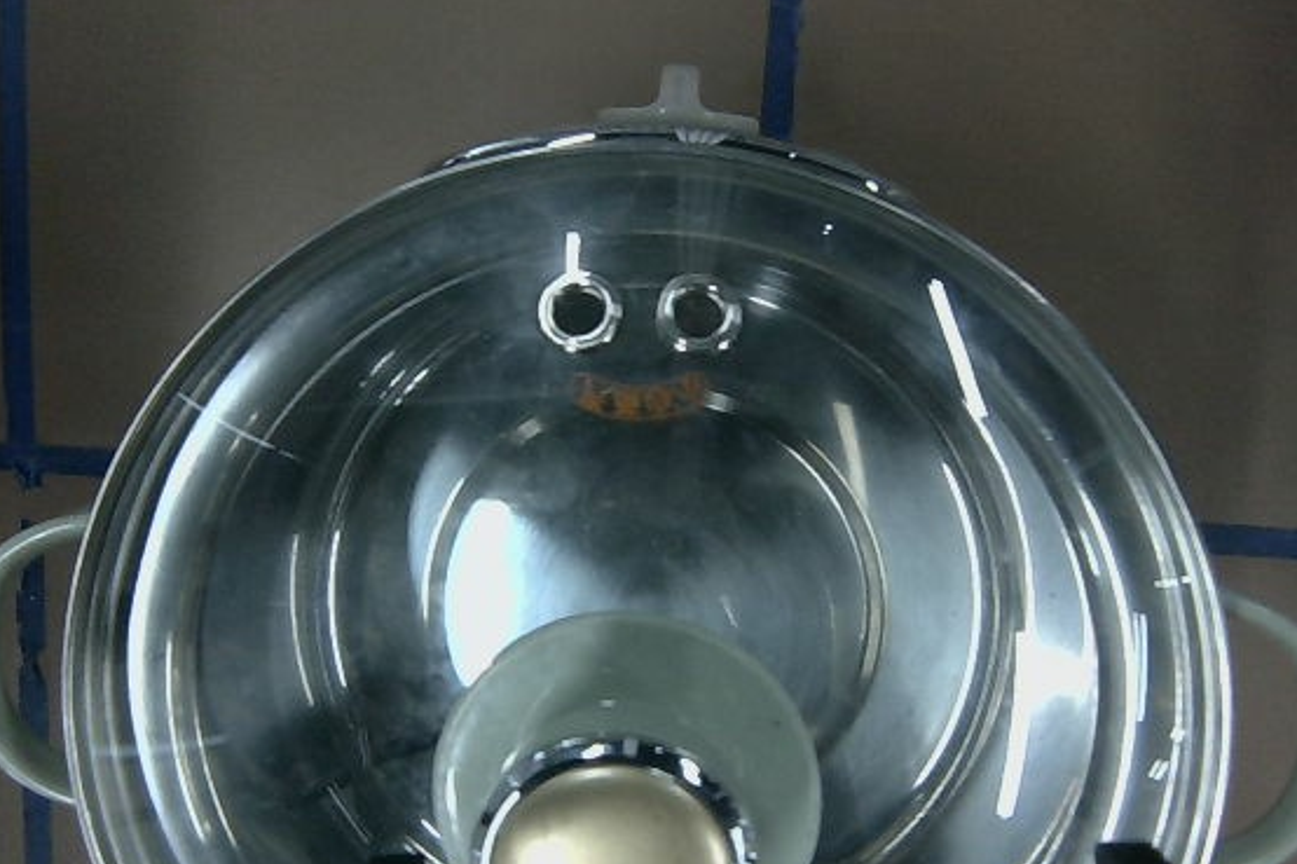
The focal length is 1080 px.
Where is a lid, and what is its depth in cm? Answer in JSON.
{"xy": [691, 382], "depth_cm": 29.0}
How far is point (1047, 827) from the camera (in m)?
0.251
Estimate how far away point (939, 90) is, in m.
0.332
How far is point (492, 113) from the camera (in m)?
0.337
